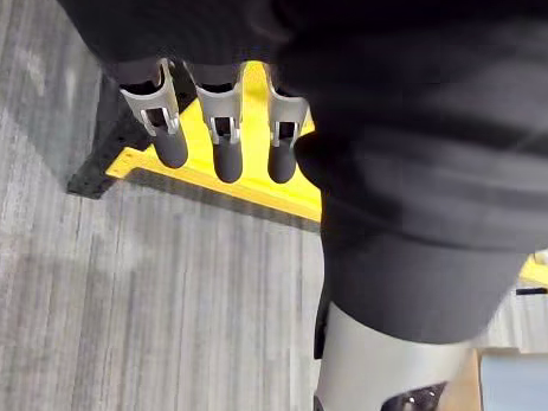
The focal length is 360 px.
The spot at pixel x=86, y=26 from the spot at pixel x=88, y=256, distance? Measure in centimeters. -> 51.7 centimeters or so.
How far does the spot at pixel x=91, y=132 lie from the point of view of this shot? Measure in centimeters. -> It's roughly 56.5 centimeters from the lens.
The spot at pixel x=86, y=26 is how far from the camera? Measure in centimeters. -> 7.9 centimeters.
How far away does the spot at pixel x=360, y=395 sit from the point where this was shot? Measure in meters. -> Looks like 0.080 meters.
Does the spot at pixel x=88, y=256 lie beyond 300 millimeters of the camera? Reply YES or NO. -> YES
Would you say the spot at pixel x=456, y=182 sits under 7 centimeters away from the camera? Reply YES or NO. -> YES
